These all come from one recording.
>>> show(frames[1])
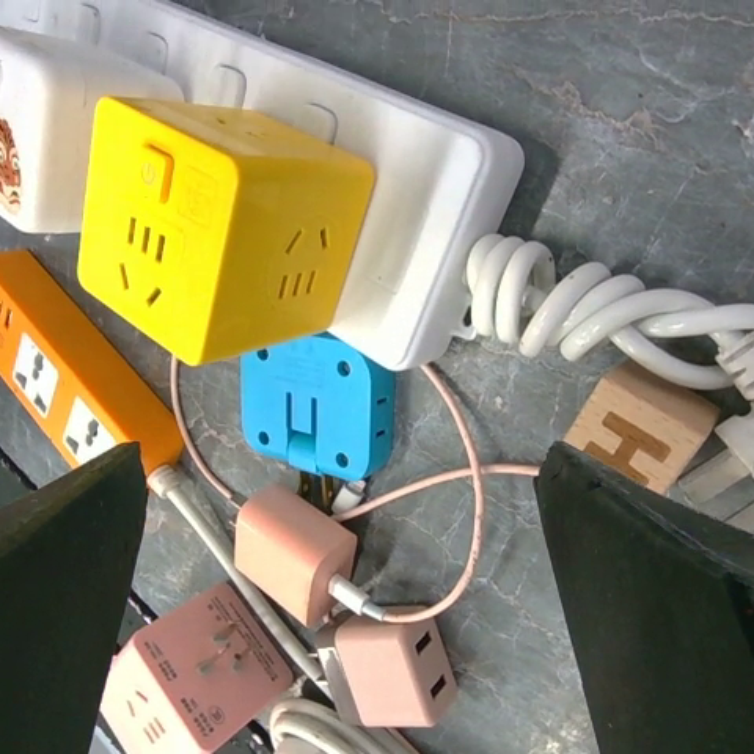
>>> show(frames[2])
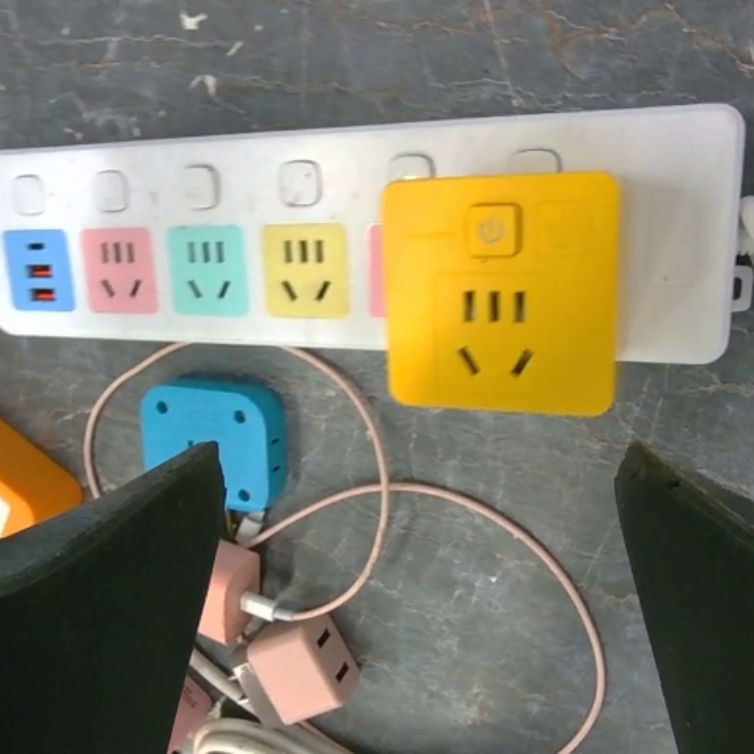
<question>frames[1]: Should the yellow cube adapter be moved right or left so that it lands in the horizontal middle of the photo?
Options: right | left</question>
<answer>right</answer>
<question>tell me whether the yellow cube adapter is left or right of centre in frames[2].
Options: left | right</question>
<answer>right</answer>
